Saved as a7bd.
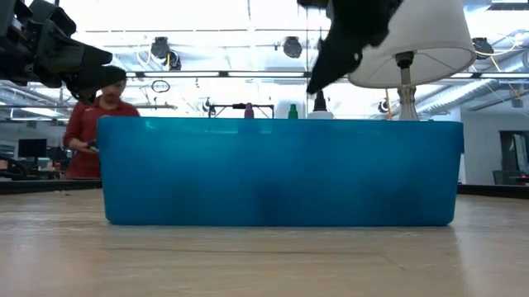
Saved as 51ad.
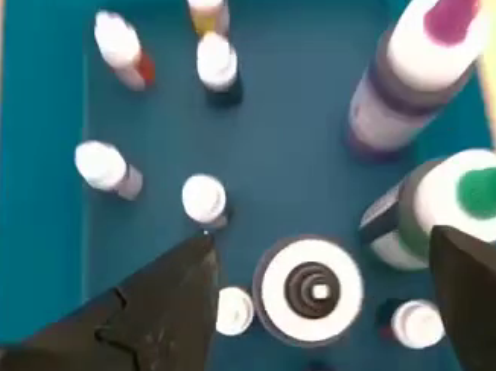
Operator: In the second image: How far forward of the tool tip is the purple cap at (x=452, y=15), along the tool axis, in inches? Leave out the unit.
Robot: 2.1
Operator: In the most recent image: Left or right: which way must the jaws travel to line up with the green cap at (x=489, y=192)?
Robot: right
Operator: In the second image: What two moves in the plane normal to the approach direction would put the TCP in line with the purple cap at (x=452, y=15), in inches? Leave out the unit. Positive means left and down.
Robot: [-1.6, -1.8]
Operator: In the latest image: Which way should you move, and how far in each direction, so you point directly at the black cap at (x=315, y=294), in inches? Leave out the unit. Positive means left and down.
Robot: [0.0, 0.9]
